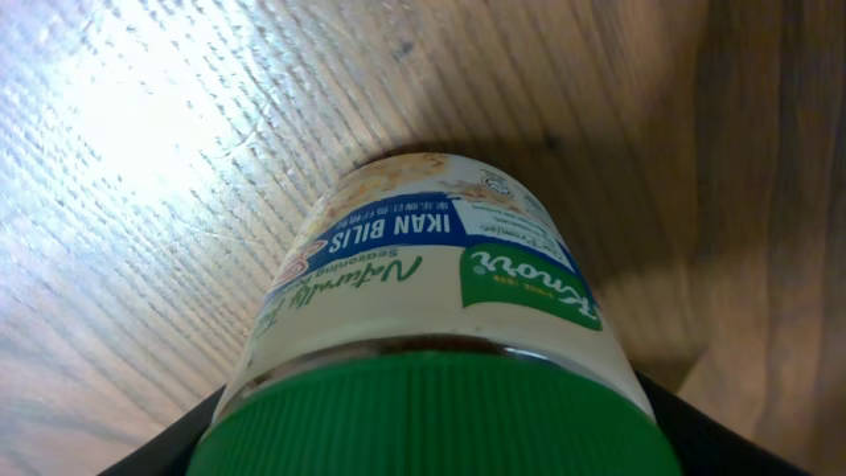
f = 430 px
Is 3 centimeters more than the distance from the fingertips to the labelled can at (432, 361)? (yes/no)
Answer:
no
